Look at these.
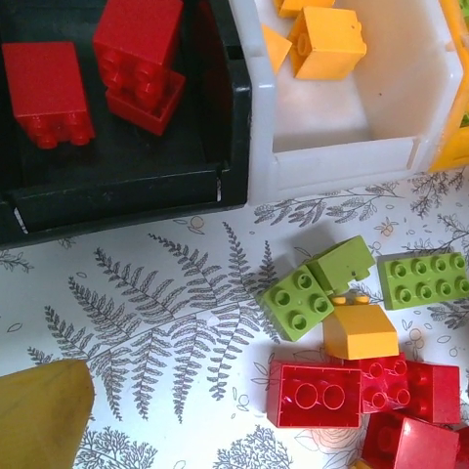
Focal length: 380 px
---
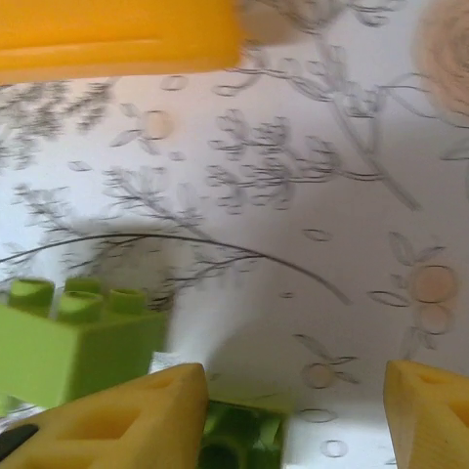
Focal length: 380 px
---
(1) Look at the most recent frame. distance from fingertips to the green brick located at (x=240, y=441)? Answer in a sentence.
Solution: The gap between the jaw tips and the green brick located at (x=240, y=441) is about 27 millimeters.
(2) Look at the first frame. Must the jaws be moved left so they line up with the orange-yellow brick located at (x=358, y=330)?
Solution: No
